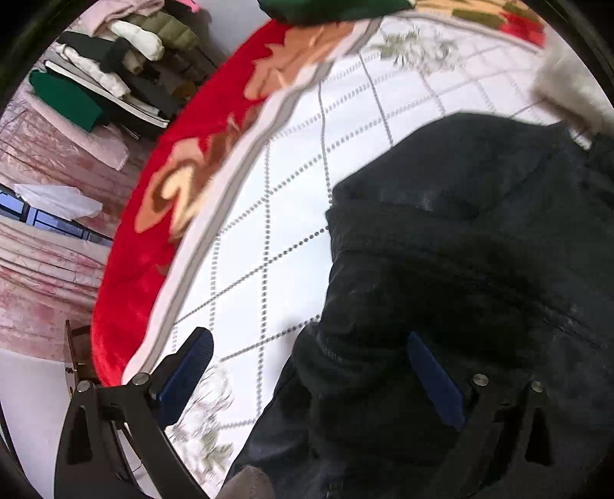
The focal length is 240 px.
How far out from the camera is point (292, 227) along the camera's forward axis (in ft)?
0.685

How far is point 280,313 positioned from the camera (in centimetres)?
19.3

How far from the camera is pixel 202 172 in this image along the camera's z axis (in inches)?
11.56

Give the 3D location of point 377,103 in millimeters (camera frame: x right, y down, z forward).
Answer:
(78, -167, 203)

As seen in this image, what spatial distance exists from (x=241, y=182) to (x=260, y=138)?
0.063 meters

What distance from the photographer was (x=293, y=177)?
0.222 m

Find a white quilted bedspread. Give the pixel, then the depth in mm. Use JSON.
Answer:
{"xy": [276, 200], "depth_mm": 225}

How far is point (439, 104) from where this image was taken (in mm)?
173

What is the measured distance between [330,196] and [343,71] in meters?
0.204

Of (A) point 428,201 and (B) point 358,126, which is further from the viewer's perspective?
(B) point 358,126

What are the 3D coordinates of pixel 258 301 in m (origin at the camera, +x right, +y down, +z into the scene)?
(-0.040, 0.036, 0.205)

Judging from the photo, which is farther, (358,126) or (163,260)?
(163,260)

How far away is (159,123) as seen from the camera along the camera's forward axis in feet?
3.041

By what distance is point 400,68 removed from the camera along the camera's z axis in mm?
206

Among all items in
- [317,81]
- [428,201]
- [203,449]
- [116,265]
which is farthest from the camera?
[116,265]

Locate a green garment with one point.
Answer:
[338,7]

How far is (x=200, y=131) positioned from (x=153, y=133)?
3.543ft

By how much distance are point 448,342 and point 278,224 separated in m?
0.169

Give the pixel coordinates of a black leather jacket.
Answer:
(460, 276)

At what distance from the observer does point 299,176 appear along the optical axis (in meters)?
0.219

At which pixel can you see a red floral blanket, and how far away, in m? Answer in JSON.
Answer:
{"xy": [161, 214], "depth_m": 0.316}
